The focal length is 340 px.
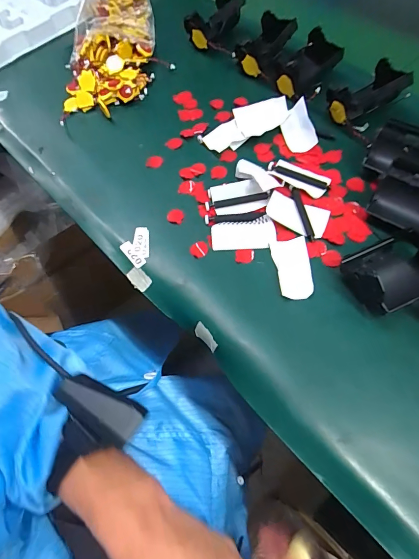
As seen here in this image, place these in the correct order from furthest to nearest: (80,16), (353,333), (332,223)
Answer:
(80,16) → (332,223) → (353,333)

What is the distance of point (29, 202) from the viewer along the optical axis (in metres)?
0.881

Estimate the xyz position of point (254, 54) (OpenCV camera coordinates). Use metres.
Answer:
(0.051, -0.253, 0.389)

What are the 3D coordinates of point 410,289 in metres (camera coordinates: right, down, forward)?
(0.155, 0.008, 0.261)

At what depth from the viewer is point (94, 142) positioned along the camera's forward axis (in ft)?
1.273

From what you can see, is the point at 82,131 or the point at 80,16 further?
the point at 80,16

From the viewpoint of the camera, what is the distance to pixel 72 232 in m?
0.805

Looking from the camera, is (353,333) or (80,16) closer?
(353,333)

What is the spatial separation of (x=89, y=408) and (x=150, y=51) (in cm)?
41.2

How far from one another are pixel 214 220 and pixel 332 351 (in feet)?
0.497

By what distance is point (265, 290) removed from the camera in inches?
11.06

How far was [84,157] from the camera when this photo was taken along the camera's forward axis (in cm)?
38.2

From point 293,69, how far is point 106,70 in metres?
0.218

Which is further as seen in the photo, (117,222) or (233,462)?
(233,462)

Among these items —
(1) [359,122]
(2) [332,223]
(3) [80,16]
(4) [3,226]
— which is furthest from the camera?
(4) [3,226]

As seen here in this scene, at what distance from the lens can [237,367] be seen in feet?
0.840

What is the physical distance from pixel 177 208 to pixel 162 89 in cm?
18.1

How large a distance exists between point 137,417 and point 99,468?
5.2cm

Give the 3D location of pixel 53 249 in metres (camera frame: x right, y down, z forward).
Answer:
(-0.366, -0.070, 0.810)

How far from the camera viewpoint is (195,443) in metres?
0.370

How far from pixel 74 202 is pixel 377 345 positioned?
30.3 centimetres

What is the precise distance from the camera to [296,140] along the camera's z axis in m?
0.351

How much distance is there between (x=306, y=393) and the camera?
24.6cm
